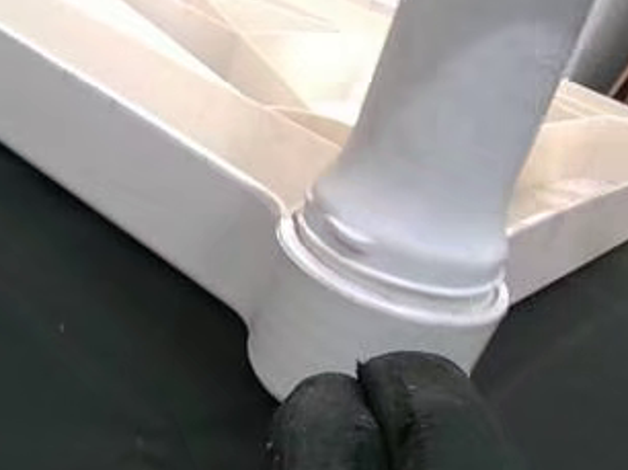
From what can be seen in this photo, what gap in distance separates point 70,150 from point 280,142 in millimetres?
56

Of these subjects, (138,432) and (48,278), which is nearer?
(138,432)

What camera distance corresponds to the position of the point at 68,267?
214 millimetres

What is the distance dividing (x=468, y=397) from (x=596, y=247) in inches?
10.15

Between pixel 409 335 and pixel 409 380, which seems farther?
pixel 409 335

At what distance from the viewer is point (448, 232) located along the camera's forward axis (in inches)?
6.37

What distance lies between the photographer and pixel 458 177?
0.159 m

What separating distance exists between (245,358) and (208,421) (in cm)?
2.4

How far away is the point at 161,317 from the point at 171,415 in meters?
0.036

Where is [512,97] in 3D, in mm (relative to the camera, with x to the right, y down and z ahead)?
(35, -24, 153)

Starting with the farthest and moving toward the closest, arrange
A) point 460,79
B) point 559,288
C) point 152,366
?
1. point 559,288
2. point 152,366
3. point 460,79

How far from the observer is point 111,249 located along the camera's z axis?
0.738ft

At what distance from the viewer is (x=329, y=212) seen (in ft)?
0.541

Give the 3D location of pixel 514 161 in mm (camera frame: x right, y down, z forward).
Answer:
(38, -14, 162)

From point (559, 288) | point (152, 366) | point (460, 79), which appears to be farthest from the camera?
point (559, 288)

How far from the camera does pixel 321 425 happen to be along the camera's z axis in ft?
0.243

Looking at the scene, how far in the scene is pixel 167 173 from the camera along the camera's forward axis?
0.676 ft

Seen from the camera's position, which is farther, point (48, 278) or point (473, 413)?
point (48, 278)

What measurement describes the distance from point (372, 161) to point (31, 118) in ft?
0.385

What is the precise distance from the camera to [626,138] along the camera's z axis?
1.334ft

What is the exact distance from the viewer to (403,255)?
0.160 metres

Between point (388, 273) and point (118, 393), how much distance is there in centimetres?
6.3

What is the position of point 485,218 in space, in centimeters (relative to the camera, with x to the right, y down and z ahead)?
(3.3, -0.3, 16.5)
